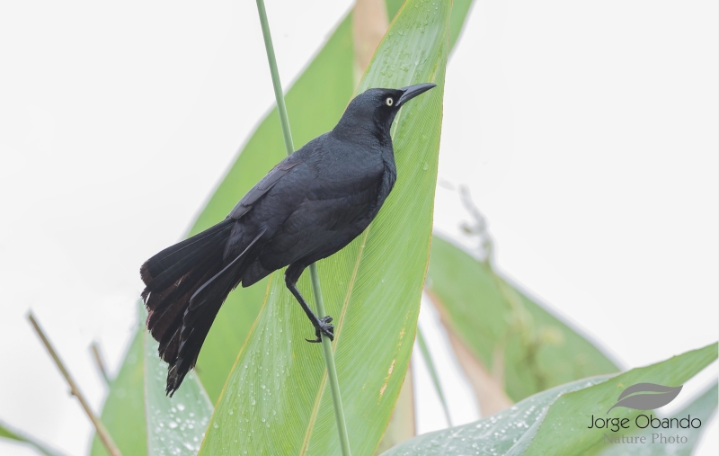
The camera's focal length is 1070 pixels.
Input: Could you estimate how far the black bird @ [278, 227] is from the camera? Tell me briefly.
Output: Close to 32.1 in.
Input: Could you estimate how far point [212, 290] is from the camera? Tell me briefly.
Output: Close to 31.7 in.
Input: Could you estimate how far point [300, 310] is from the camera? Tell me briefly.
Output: Close to 35.8 in.
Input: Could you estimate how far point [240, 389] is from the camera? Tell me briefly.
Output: Close to 35.6 in.
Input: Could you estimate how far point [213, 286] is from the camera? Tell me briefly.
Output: Close to 31.7 in.
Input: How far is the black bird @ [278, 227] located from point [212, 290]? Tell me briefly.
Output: Around 2.7 in.
